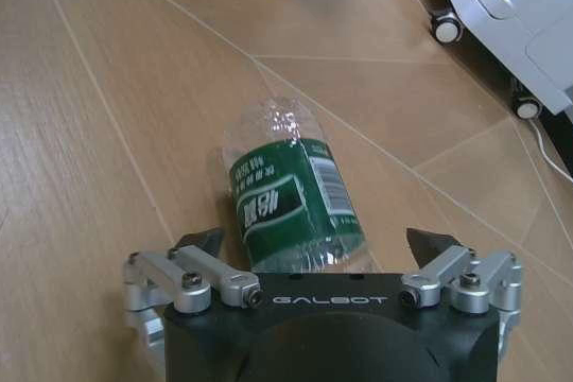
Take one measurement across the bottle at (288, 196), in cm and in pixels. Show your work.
Actual span ≈ 5.8 cm
Opposite edges: (237, 215), (340, 178)
Apparent span = √((340 - 237)² + (215 - 178)²) = 109 px
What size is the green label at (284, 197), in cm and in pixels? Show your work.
Actual span ≈ 5.6 cm
Opposite edges: (237, 210), (341, 182)
Apparent span = √((341 - 237)² + (210 - 182)²) = 108 px
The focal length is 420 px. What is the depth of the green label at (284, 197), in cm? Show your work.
Depth = focal length × actual span / apparent span = 420 × 5.6 / 108 = 21.8 cm
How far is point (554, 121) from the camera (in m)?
1.040
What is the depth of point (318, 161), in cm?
21.7
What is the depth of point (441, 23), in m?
0.774
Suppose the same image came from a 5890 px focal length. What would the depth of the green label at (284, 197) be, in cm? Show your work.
Depth = focal length × actual span / apparent span = 5890 × 5.6 / 108 = 305.4 cm
